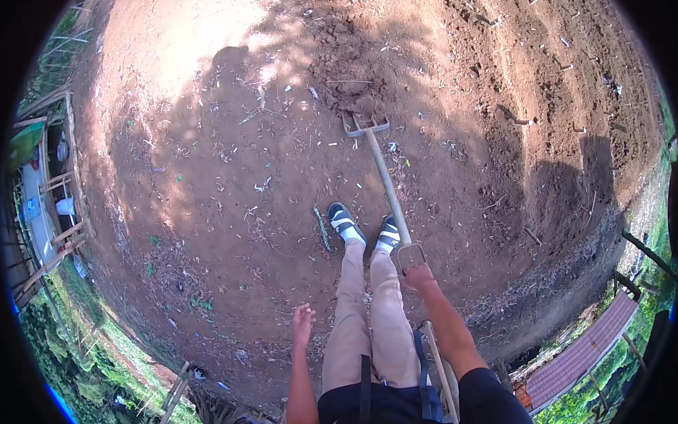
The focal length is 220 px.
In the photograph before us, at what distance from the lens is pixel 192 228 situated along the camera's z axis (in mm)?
1138

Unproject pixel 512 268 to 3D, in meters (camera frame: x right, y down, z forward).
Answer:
(1.133, 0.371, 1.102)

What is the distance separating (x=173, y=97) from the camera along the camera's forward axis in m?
0.897

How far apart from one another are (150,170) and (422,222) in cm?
171.7

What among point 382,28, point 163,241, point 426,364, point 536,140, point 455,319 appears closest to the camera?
point 455,319

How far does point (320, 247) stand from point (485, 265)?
3.199ft

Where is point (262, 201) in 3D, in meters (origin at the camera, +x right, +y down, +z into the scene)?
(-0.398, -0.054, 1.105)

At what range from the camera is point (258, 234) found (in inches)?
46.41

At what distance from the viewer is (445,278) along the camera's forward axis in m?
1.151

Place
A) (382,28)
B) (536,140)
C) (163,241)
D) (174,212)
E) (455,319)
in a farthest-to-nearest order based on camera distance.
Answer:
(163,241) → (174,212) → (536,140) → (382,28) → (455,319)

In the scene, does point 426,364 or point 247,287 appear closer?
point 426,364

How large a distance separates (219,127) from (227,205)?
1.394 feet

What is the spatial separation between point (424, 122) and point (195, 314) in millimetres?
2094

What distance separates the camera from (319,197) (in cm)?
109.0

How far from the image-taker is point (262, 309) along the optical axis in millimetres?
1320

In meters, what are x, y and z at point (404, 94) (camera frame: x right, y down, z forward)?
(0.287, -0.518, 0.856)

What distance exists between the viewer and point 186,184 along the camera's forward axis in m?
1.066

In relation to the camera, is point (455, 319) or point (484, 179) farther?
point (484, 179)

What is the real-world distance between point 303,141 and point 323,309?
3.355ft

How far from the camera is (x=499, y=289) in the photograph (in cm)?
125.5

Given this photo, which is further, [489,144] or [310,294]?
[310,294]

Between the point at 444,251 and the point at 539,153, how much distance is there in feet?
2.797

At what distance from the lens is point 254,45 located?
0.857 meters
